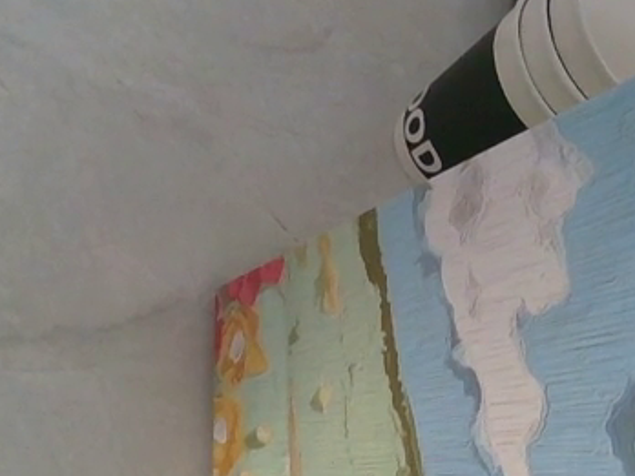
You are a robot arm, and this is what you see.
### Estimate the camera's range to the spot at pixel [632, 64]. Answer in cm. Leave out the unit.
35.0

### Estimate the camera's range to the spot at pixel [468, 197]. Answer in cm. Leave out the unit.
20.4

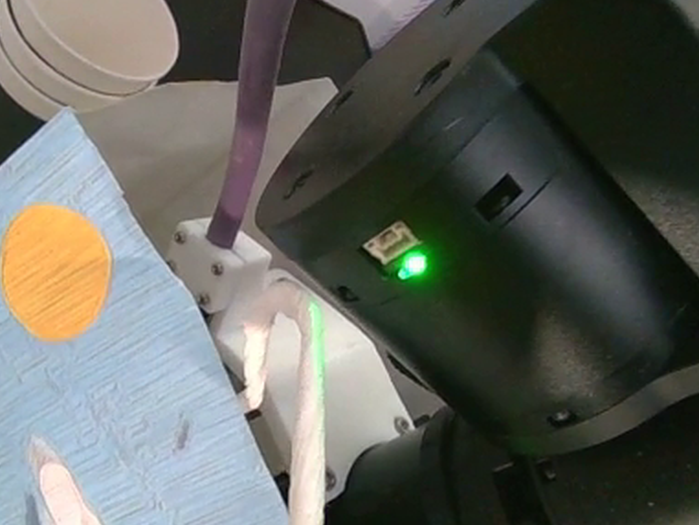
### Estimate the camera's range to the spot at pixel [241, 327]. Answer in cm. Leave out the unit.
18.2

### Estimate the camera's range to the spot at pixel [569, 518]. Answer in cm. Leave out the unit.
13.6

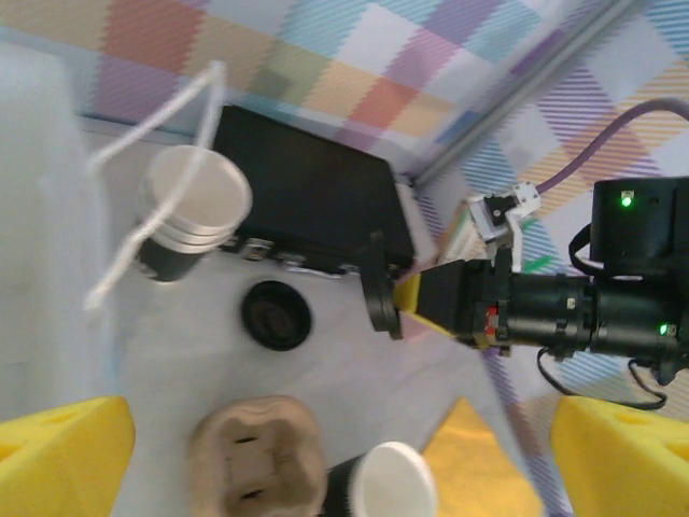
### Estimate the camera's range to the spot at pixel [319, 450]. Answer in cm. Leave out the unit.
37.6

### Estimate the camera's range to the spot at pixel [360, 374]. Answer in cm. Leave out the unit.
55.0

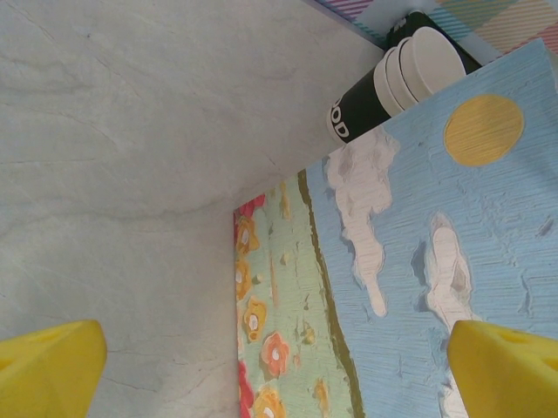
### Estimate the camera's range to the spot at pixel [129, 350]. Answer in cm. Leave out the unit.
26.9

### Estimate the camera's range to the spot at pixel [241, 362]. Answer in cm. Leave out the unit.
30.4

